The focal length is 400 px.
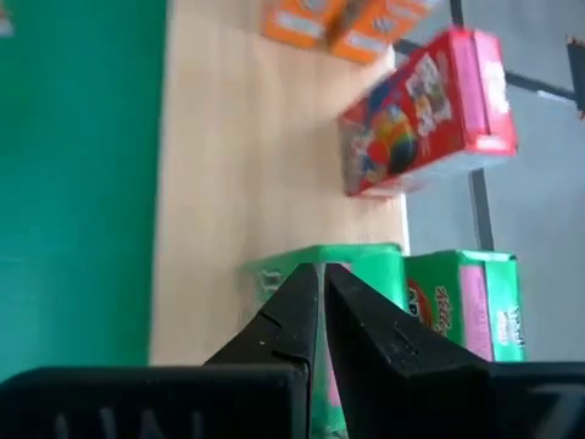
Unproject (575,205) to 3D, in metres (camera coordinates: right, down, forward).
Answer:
(1.322, -0.065, 1.838)

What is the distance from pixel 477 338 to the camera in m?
0.185

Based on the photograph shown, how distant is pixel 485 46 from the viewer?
0.221m

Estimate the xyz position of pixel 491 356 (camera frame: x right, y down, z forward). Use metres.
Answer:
(0.093, 0.064, 0.184)

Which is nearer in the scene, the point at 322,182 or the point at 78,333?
the point at 78,333

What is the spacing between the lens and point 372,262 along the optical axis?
6.62 inches

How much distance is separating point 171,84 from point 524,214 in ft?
5.842

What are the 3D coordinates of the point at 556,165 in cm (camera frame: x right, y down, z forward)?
(123.1, -25.3, 183.8)

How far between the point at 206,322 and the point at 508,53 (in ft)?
6.954

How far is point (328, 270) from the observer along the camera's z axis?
0.101m

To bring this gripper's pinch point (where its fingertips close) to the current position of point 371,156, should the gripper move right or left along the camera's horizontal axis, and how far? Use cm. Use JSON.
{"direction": "right", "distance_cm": 4.6}

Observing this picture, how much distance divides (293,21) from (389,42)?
8.0cm

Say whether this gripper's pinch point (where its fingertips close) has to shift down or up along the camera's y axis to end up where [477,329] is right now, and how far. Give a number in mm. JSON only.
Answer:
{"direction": "down", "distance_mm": 34}

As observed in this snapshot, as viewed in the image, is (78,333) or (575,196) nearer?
(78,333)

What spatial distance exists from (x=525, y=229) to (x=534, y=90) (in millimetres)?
711

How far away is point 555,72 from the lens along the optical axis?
1.974 meters

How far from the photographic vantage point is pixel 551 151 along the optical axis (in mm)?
1846

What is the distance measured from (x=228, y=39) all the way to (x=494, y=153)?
20.5 centimetres

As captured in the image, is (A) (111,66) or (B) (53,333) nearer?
(B) (53,333)

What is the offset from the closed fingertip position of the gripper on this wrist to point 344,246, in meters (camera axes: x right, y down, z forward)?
(0.012, -0.006, 0.060)

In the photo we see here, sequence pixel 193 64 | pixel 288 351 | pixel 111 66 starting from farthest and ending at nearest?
pixel 111 66, pixel 193 64, pixel 288 351

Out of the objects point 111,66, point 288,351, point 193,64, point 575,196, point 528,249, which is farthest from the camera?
point 575,196

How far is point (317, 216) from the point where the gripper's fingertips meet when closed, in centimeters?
19.3

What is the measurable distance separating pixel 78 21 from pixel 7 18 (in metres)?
0.048

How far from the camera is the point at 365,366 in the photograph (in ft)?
0.227

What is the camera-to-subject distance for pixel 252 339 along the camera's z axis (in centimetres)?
6.6

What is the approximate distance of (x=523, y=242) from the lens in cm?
165.4
